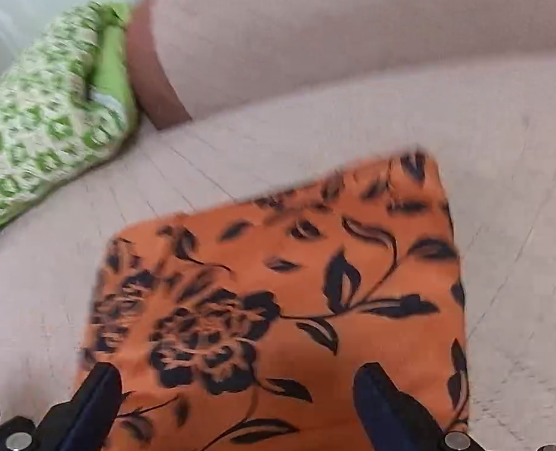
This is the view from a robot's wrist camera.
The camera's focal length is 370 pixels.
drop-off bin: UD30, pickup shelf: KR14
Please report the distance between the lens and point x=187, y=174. around 42.4 centimetres
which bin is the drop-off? UD30
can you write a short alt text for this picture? a gripper reaches toward an orange fabric item with dark flowers on a pale surface.
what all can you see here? an orange floral fabric item, a green and white patterned fabric item, a pale padded-looking surface and two dark gripper fingers.
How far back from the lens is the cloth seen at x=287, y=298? around 19.6 centimetres
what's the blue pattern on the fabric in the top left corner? it's green and white, not blue
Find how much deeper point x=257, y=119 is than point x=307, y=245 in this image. around 25.0 centimetres
